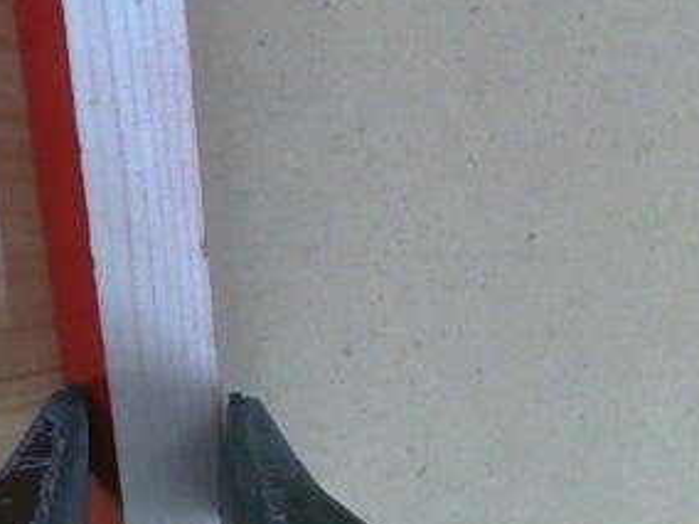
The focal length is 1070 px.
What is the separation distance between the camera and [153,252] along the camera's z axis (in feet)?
0.423

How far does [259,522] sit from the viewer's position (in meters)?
0.098

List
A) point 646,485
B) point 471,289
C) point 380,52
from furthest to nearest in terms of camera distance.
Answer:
point 646,485 > point 471,289 > point 380,52

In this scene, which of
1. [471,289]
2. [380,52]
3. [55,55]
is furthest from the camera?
[471,289]

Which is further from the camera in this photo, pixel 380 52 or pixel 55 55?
pixel 380 52

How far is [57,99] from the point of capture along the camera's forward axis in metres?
0.126

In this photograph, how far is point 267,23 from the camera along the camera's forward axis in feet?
0.490

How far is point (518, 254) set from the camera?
0.607 ft

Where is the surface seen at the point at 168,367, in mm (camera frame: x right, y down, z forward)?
(-23, 14, 134)

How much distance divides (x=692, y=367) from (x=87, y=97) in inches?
5.50

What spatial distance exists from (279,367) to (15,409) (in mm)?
41

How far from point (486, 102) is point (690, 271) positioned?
60mm

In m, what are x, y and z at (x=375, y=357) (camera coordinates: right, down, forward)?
(0.003, 0.016, 0.174)

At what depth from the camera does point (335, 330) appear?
0.554 feet

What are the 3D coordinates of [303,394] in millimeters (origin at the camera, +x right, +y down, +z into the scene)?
(-8, 21, 168)

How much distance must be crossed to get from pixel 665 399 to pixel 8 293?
130 millimetres

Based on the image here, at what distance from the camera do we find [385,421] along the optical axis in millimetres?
179

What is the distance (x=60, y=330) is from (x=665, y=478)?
0.428 ft

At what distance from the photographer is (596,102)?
185 millimetres

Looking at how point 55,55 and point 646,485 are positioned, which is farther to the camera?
point 646,485

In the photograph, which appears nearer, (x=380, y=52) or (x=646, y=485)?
(x=380, y=52)

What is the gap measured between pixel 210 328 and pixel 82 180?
0.026 metres

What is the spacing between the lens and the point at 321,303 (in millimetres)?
166
